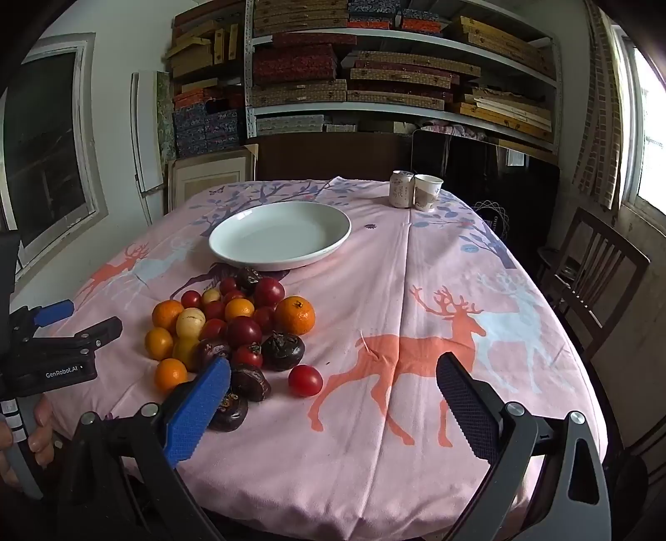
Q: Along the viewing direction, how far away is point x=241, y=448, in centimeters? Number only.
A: 16.7
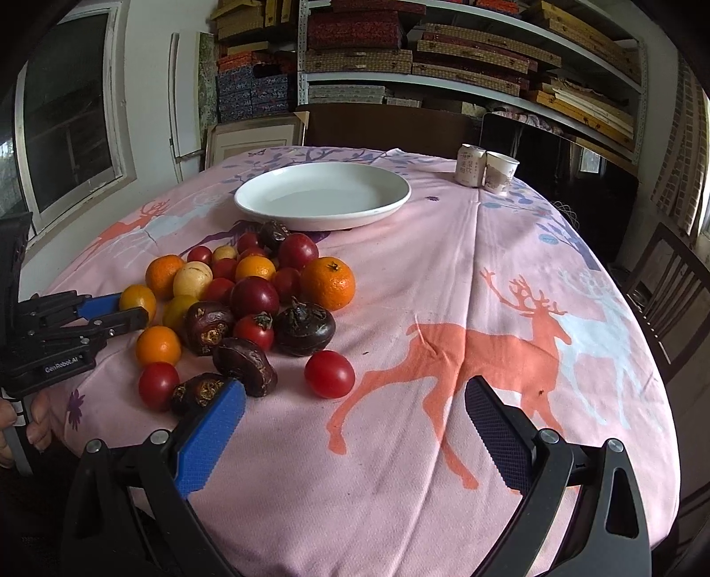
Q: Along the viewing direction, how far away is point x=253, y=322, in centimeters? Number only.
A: 17.4
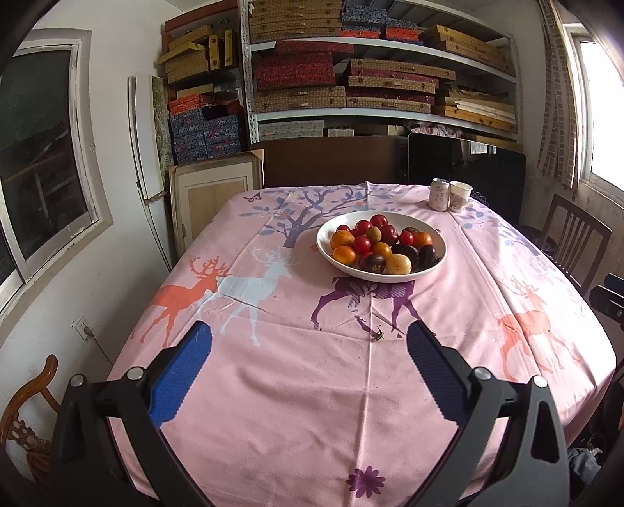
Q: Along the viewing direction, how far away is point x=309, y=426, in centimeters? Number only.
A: 19.4
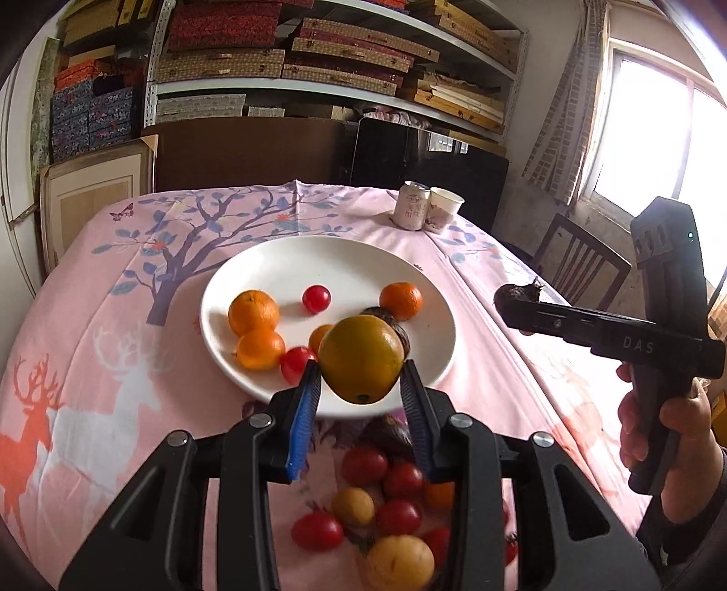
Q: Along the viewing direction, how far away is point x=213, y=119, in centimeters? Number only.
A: 85.2
